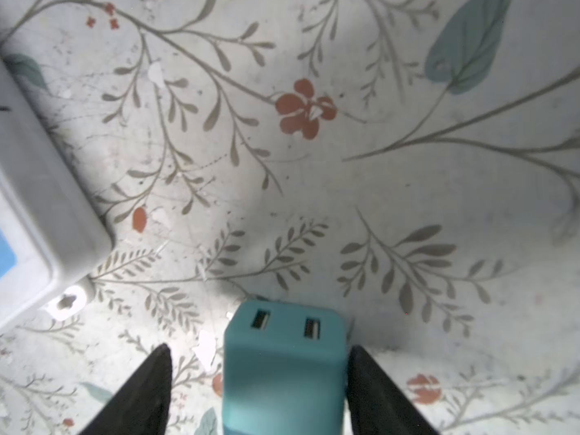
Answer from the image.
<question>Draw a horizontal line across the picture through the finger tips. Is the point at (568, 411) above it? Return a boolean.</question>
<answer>False</answer>
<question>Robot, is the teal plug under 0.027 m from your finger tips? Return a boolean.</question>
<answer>True</answer>
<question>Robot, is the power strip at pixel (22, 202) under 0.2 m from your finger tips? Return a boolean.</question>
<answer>True</answer>
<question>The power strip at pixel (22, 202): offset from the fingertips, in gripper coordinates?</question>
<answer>Left 0.082 m / up 0.044 m / forward 0.026 m</answer>
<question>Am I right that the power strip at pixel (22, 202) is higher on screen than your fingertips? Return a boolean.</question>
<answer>True</answer>
